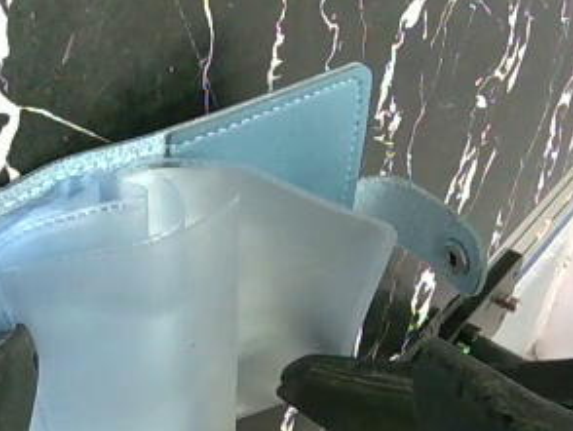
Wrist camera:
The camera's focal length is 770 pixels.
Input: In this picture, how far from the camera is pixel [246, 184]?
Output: That's 163 mm.
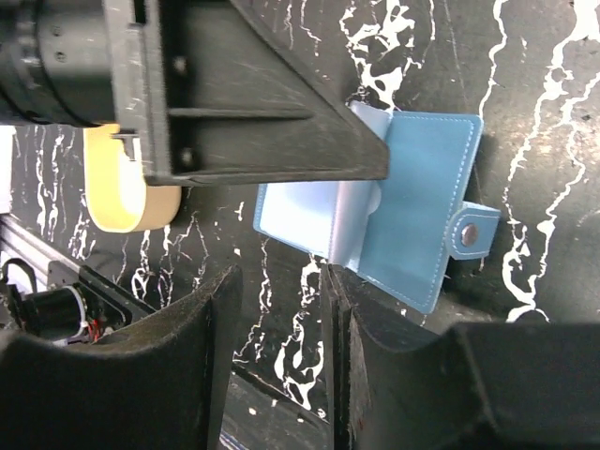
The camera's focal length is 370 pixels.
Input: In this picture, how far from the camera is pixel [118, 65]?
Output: That's 114 mm.
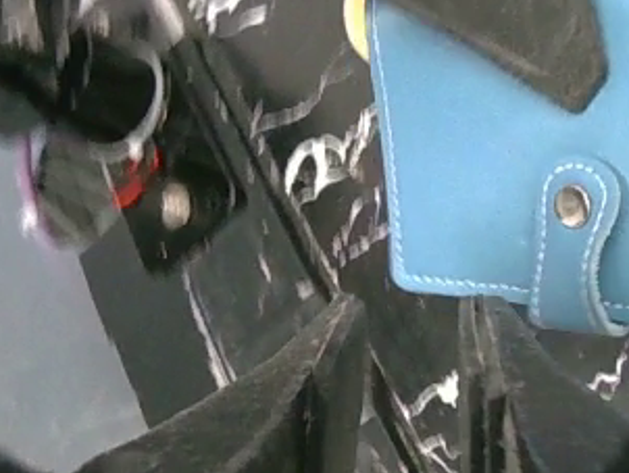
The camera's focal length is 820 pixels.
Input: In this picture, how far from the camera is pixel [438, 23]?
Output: That's 168 mm.
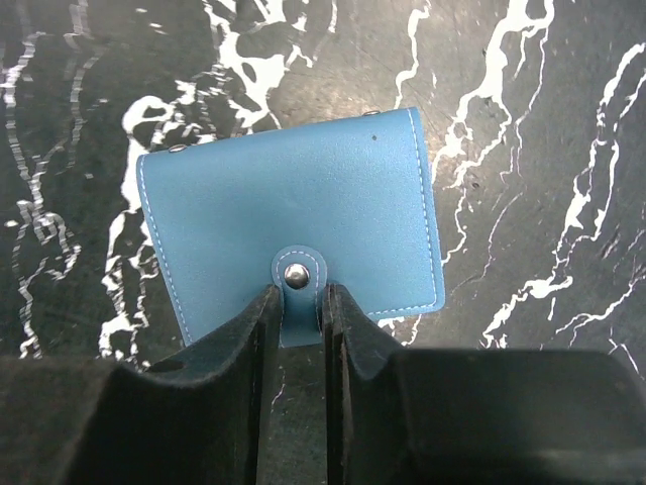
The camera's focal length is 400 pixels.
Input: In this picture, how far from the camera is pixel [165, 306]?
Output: That's 190 mm.
